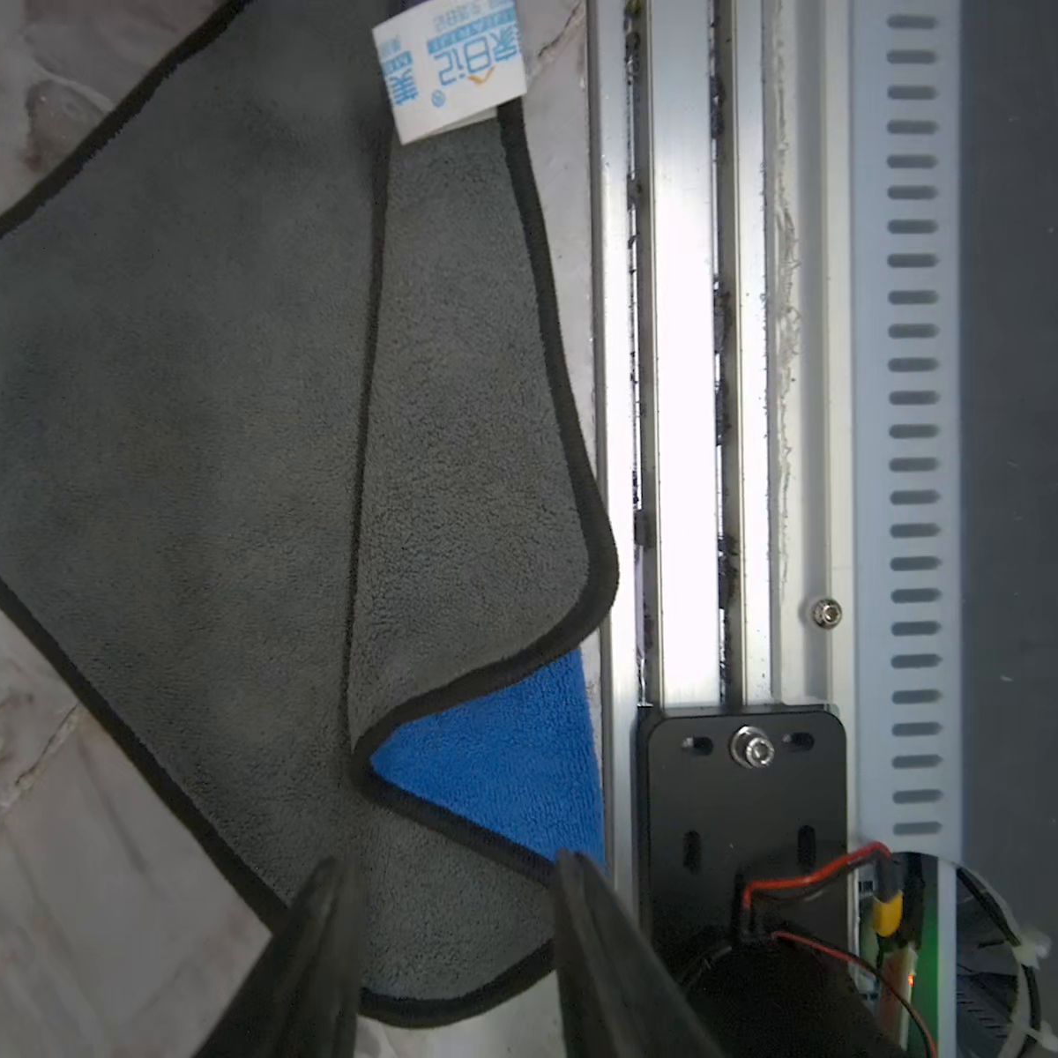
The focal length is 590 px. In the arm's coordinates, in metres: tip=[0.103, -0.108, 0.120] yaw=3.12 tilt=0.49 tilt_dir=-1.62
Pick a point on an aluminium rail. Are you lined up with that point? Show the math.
Aluminium rail: at (678, 365)
Spot straight below the gripper: (460, 701)
Gap right in the image ≈ 0.078 m
Gap up in the image ≈ 0.110 m
Image right, in the arm's axes = (cos(yaw), sin(yaw)) = (cos(3.12), sin(3.12)) = (-1.000, 0.022)
Image up, in the arm's axes = (-sin(yaw), cos(yaw)) = (-0.022, -1.000)
Move = gap right × image right + gap up × image up = 0.078 × (-1.000, 0.022) + 0.110 × (-0.022, -1.000) = (-0.080, -0.108) m
Goal = tip + move = (0.103, -0.108) + (-0.080, -0.108) = (0.023, -0.216) m
Length of the move = √((-0.080)² + (-0.108)²) = 0.134 m
Lined up (within 0.02 m)? 0.134 ≥ 0.02, so no
